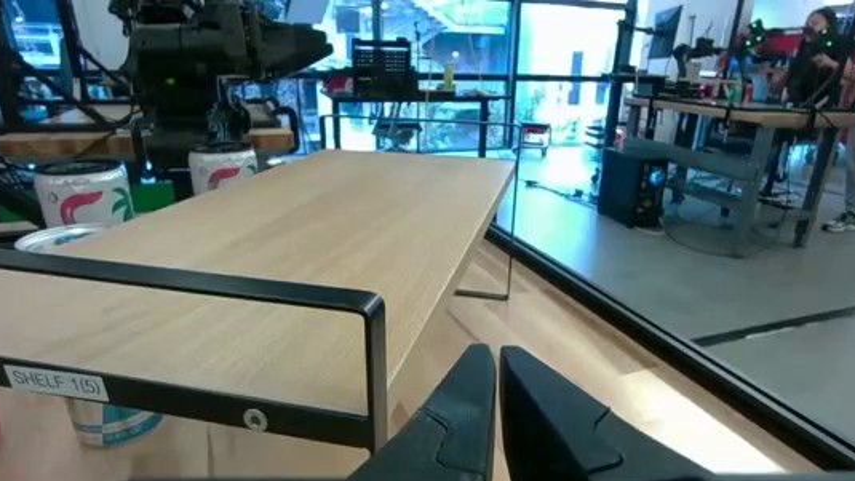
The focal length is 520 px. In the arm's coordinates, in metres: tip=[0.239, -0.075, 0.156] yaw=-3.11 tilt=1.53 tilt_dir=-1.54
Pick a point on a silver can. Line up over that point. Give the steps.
Silver can: at (106, 424)
Where the gripper would land: (497, 474)
Offset right in the image ≈ -0.221 m
Offset up in the image ≈ 0.165 m
Image right, in the arm's axes = (cos(yaw), sin(yaw)) = (cos(-3.11), sin(-3.11)) = (-1.000, -0.032)
Image up, in the arm's axes = (-sin(yaw), cos(yaw)) = (0.032, -1.000)
Move = offset right × image right + offset up × image up = -0.221 × (-1.000, -0.032) + 0.165 × (0.032, -1.000) = (0.226, -0.158) m
Goal = tip + move = (0.239, -0.075) + (0.226, -0.158) = (0.465, -0.233) m
Distance to move = √(0.226² + (-0.158)²) = 0.276 m
Already lined up (within 0.02 m)? 0.276 ≥ 0.02, so no
